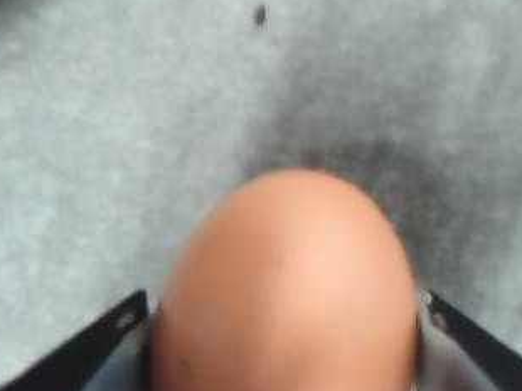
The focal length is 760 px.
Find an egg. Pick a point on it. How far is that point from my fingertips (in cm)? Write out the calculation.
Where the fingertips would meet: at (283, 310), depth ≈ 13.4 cm
Egg: at (283, 326), depth ≈ 10.5 cm
Forward = object depth - fingertip depth = 10.5 - 13.4 = -2.9 cm
Right of the fingertips ≈ 0.0 cm
Down from the fingertips ≈ -0.4 cm
Distance = √(forward² + right² + down²) = √((-2.9)² + 0.0² + (-0.4)²) = 2.9 cm
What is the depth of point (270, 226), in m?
0.114
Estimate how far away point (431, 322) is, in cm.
12.1
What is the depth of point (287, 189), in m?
0.120
